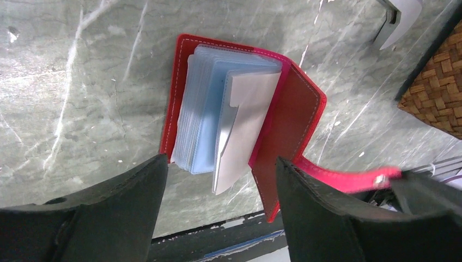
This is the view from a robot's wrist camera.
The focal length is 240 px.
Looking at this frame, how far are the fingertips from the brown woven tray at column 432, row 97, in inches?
approx 10 inches

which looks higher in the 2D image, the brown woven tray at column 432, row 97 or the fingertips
The brown woven tray at column 432, row 97 is higher in the 2D image.

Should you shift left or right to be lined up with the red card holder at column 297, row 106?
Right!

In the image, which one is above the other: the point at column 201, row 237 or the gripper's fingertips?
In the image, the gripper's fingertips are above the point at column 201, row 237.

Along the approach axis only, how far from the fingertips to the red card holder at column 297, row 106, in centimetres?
Something like 3 centimetres.

